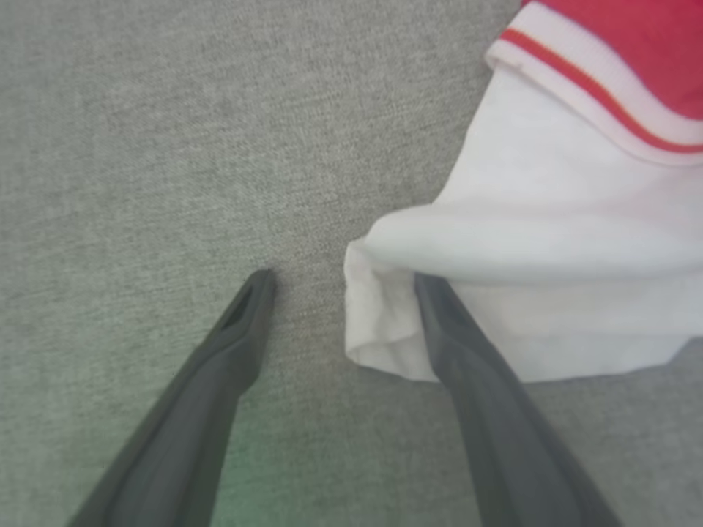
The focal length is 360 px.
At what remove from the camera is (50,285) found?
0.345 feet

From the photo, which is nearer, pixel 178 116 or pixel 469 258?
pixel 469 258

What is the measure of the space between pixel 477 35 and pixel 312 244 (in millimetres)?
77

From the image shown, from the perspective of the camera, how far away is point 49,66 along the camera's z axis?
0.381 ft

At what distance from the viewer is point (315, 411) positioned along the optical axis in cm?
9.3

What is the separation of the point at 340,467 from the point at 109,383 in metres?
0.067

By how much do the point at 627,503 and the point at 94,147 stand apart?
0.178m

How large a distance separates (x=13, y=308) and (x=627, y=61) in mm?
187

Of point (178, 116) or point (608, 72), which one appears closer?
point (608, 72)

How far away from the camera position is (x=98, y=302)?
102 mm

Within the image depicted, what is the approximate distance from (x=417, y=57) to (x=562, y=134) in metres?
0.046

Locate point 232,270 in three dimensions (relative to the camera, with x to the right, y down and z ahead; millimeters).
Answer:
(-33, 2, 99)

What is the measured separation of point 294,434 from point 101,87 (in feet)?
0.399

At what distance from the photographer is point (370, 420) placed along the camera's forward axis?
0.091 meters

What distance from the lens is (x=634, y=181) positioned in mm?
90

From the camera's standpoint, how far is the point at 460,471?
8.8cm

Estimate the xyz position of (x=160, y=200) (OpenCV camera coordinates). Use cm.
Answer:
(-5.6, -1.8, 10.4)

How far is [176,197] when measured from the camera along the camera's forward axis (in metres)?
0.103

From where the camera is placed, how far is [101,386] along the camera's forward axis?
0.100 metres

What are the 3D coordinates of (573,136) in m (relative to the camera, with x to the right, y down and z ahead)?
(0.059, -0.034, 0.092)
